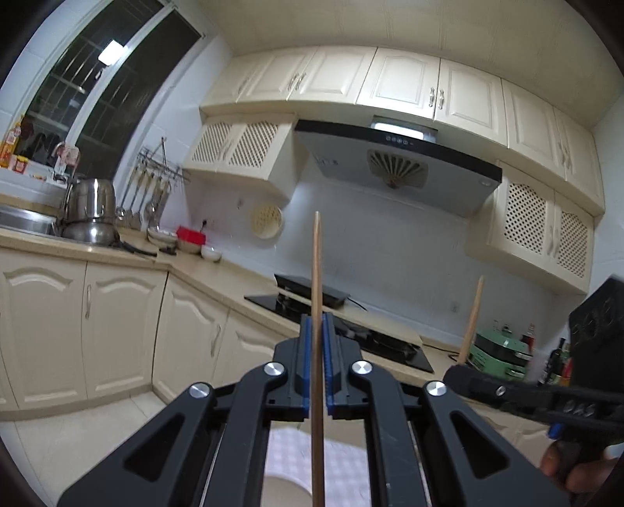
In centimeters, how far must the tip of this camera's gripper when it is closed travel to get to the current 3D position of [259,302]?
84.0

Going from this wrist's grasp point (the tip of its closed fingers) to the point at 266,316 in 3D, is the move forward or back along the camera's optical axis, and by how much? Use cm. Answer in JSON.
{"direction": "forward", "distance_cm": 68.0}

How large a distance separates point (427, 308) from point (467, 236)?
46.2 cm

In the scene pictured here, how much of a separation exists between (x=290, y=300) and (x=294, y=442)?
700 millimetres

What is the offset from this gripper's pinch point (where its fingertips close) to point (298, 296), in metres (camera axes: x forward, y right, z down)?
(0.794, -0.063, 0.102)

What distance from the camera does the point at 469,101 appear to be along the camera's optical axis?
0.784 metres

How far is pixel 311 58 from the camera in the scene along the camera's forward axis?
106.8cm

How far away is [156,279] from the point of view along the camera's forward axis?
927mm

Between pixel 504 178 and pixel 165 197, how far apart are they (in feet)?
6.523

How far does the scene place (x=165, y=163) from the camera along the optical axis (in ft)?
4.172

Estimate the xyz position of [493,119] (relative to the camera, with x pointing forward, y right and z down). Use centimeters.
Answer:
(74.5, 84.2, -66.7)

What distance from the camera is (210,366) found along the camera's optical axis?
866mm

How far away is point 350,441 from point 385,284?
82.5 centimetres

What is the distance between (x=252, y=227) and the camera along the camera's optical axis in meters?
1.510

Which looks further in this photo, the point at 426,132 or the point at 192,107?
the point at 192,107

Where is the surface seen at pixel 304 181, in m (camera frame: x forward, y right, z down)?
(1.463, -0.062, -0.503)

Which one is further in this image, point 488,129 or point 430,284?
point 430,284

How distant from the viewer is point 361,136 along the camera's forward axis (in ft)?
2.801

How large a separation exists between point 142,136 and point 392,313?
72.03 inches

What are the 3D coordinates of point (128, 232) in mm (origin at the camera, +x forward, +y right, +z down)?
(1117, -1116, -171)

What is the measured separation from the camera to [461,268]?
113.9 centimetres

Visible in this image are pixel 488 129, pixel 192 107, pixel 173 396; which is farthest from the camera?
pixel 192 107

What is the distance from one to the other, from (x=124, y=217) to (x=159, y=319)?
2.270 ft

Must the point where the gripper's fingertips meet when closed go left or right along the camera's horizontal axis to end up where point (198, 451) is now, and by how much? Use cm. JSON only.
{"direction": "left", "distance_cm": 3.2}

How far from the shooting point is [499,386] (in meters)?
0.094

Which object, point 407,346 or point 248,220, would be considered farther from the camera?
point 248,220

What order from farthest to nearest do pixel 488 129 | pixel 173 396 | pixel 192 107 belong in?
pixel 192 107 → pixel 173 396 → pixel 488 129
